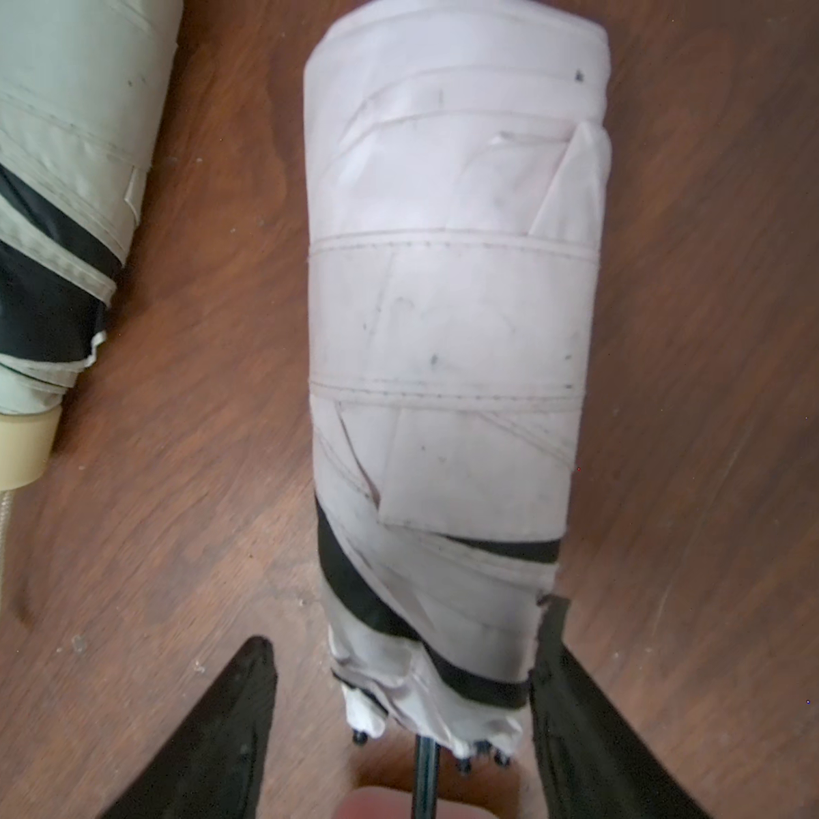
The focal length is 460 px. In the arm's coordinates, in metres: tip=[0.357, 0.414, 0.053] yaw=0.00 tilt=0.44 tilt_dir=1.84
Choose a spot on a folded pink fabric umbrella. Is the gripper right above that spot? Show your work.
Folded pink fabric umbrella: at (454, 355)
Where the gripper would land: (433, 588)
Offset right in the image: about 0.007 m
Offset up in the image: about 0.060 m
Image right, in the arm's axes = (cos(yaw), sin(yaw)) = (cos(0.00), sin(0.00)) = (1.000, 0.000)
Image up, in the arm's axes = (-sin(yaw), cos(yaw)) = (0.000, 1.000)
Move = offset right * image right + offset up * image up = 0.007 * (1.000, 0.000) + 0.060 * (0.000, 1.000) = (0.007, 0.060) m
Target = tip + move = (0.357, 0.414) + (0.007, 0.060) = (0.364, 0.474) m
Length of the move = sqrt(0.007^2 + 0.060^2) = 0.060 m
Lined up (within 0.02 m)? 0.060 >= 0.02, so no
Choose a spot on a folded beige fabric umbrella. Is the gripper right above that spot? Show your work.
Folded beige fabric umbrella: at (41, 106)
Where the gripper would land: (433, 588)
Offset right in the image: about -0.087 m
Offset up in the image: about 0.113 m
Image right, in the arm's axes = (cos(yaw), sin(yaw)) = (cos(0.00), sin(0.00)) = (1.000, 0.000)
Image up, in the arm's axes = (-sin(yaw), cos(yaw)) = (0.000, 1.000)
Move = offset right * image right + offset up * image up = -0.087 * (1.000, 0.000) + 0.113 * (0.000, 1.000) = (-0.087, 0.113) m
Target = tip + move = (0.357, 0.414) + (-0.087, 0.113) = (0.270, 0.527) m
Length of the move = sqrt((-0.087)^2 + 0.113^2) = 0.143 m
Lined up (within 0.02 m)? 0.143 >= 0.02, so no
